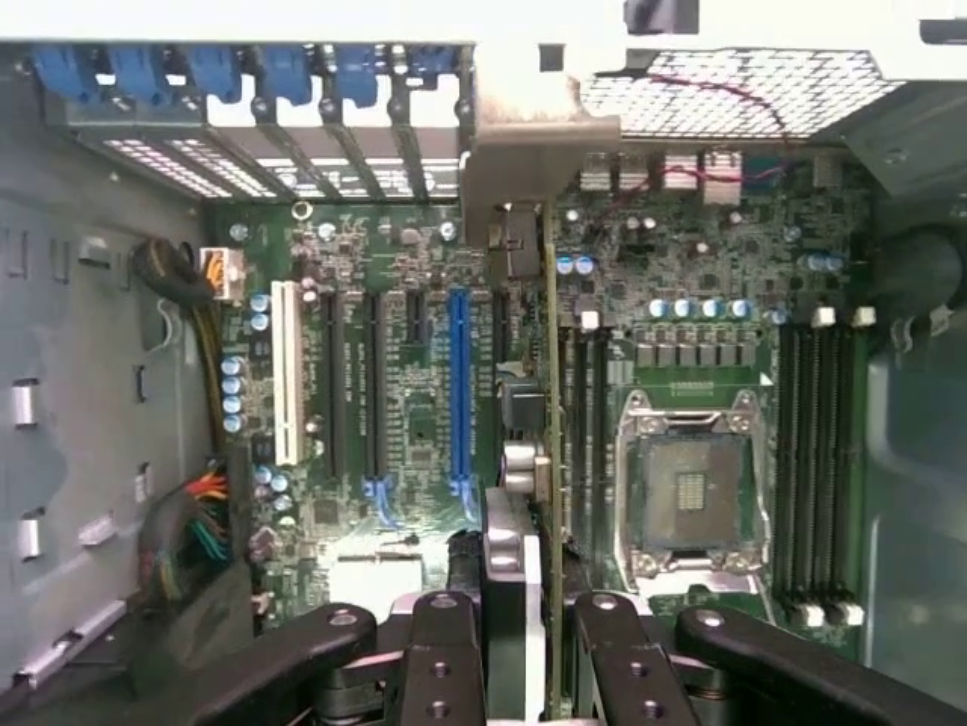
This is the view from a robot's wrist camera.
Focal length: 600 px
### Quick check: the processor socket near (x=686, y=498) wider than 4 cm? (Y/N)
Y

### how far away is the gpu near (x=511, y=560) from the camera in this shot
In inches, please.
around 4.8 in

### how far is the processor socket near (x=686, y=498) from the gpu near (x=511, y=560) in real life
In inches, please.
around 8.0 in

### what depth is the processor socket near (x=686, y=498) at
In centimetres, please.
around 29.8 cm

